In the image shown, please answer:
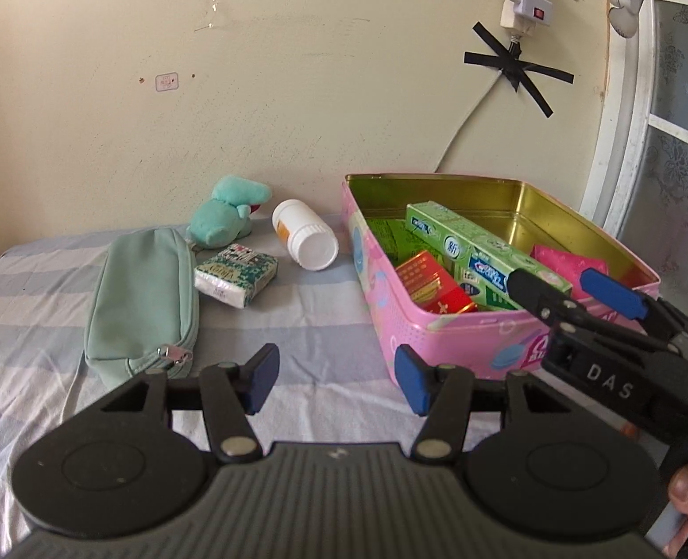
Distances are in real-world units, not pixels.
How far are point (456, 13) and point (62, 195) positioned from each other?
0.67 m

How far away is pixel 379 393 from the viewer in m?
0.22

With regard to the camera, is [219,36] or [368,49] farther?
[368,49]

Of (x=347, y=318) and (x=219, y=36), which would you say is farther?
(x=219, y=36)

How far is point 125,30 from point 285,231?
373mm

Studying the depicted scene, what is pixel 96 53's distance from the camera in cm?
27.8

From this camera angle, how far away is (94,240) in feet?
1.34

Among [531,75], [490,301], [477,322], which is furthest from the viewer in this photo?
[531,75]

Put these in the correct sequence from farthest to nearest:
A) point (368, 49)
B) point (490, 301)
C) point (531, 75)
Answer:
point (531, 75) → point (368, 49) → point (490, 301)

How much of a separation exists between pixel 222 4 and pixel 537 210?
542 mm

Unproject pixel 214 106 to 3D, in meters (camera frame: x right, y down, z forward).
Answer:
(-0.172, -0.231, 0.373)

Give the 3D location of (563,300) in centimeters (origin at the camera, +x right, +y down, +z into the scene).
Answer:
(10.4, 1.0, 13.1)

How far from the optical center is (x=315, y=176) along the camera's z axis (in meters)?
0.46

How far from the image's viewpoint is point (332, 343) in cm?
26.4

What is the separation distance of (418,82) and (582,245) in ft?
1.04

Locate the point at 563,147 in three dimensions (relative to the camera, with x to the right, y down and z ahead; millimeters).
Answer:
(410, -242, 479)

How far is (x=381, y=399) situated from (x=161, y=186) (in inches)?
16.55

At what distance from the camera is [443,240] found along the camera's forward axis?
1.061ft

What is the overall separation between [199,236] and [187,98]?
195 millimetres

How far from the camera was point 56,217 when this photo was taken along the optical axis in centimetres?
40.0

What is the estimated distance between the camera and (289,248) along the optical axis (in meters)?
0.34

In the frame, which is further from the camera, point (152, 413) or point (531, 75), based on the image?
point (531, 75)

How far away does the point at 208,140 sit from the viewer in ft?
1.31
